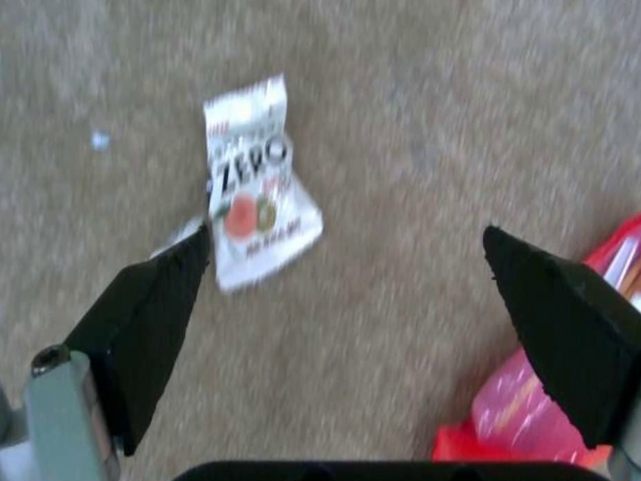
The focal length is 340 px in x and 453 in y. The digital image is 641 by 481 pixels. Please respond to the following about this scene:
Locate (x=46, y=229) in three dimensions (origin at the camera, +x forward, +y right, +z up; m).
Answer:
(0.180, -0.147, 0.005)

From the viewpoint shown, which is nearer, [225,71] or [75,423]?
[75,423]

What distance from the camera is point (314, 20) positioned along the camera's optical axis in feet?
0.704

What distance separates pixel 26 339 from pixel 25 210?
0.169 feet

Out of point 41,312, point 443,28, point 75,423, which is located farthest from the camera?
point 443,28

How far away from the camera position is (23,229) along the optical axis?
17.9 cm

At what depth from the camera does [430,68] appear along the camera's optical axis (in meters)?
0.224

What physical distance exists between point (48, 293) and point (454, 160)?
0.242 m

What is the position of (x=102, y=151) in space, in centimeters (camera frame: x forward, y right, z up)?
(19.0, -12.3, 3.8)

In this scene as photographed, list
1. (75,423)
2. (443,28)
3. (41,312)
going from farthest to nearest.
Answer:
(443,28), (41,312), (75,423)

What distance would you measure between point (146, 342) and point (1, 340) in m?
0.153

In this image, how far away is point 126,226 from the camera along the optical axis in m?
0.187

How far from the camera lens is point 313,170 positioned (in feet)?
0.680

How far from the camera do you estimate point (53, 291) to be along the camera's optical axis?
6.97 inches

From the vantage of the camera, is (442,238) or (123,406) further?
(442,238)

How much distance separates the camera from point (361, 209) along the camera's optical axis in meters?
0.207

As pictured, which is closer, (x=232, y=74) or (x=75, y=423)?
(x=75, y=423)

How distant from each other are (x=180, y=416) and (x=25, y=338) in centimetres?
8.4

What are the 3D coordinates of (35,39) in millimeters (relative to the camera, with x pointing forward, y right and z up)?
(198, -167, 89)

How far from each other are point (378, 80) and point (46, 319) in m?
0.214

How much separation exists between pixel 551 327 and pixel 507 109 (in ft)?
0.579

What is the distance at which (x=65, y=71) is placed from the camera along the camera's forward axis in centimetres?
19.6

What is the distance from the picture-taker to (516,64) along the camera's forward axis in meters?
0.234
